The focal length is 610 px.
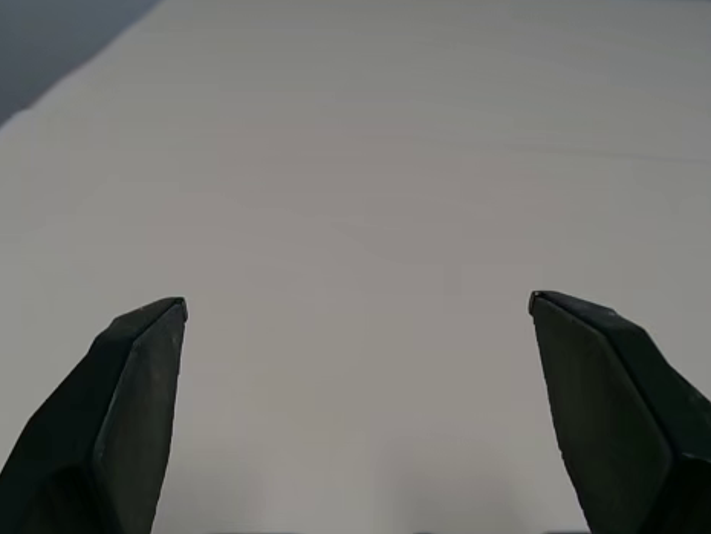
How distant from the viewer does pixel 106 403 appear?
81mm

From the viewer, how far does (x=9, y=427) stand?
191mm

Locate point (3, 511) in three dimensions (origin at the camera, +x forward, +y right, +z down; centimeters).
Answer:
(6.5, -4.0, 2.8)

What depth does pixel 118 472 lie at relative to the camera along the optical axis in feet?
0.263

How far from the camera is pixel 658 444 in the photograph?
0.084m

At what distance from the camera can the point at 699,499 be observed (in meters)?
0.080

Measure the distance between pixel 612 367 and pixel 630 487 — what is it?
0.73 inches

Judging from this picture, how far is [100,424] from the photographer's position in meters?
0.077

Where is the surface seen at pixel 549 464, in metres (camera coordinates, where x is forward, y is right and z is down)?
(0.208, 0.066, 0.068)

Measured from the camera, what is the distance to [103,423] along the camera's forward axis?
78 mm

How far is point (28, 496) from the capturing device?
0.219 feet

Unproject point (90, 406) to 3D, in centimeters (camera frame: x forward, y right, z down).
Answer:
(8.0, -3.6, 1.9)

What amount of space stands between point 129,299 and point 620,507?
8.50 inches

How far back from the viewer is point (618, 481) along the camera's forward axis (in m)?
0.093

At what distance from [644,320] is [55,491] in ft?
0.865
